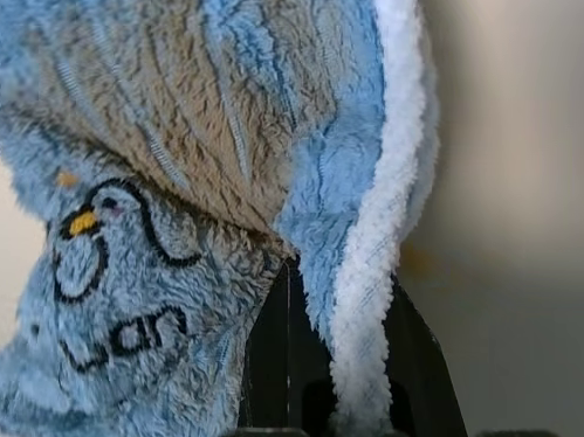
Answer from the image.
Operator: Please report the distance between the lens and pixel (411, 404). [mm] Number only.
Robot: 77
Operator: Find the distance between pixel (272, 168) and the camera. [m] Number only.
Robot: 0.133
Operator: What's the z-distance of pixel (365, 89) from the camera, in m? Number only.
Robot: 0.119
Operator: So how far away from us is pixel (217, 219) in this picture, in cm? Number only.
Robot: 13.8
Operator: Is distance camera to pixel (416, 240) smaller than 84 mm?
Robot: No
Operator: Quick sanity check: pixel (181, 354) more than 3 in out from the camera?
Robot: Yes
